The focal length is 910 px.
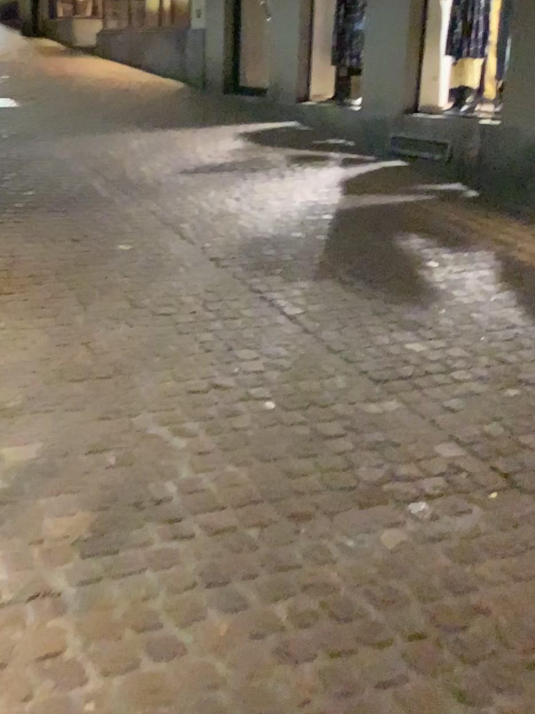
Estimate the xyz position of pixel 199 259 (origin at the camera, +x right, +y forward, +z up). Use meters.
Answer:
(-0.34, 4.62, 0.49)

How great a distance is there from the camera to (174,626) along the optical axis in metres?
2.00

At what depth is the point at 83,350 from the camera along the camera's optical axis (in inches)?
135

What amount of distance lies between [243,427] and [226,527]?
59 centimetres

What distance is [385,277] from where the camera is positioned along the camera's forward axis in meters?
4.55

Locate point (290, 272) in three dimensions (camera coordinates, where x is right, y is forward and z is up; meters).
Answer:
(0.11, 4.51, 0.41)

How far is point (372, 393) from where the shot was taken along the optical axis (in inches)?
129

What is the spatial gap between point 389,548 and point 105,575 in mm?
738

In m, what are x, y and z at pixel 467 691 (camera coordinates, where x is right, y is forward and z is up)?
(0.42, 1.90, -0.70)

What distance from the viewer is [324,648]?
1.98 meters

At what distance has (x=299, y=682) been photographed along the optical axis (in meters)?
1.87

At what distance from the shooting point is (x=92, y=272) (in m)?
4.32

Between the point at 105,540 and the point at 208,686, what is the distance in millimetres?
583

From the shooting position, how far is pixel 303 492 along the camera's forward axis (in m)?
2.60

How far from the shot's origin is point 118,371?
3269 mm
